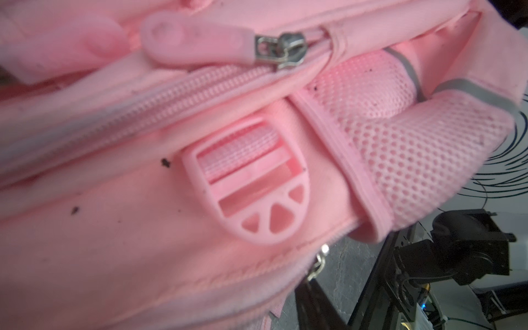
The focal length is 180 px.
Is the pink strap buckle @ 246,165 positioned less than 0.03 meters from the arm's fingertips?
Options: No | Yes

No

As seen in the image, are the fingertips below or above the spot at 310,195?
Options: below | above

below

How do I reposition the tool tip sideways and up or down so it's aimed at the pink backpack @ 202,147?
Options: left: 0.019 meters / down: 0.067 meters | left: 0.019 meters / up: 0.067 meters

left: 0.019 meters / up: 0.067 meters

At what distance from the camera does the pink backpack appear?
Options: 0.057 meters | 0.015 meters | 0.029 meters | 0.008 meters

0.057 meters

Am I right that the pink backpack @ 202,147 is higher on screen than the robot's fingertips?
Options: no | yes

yes

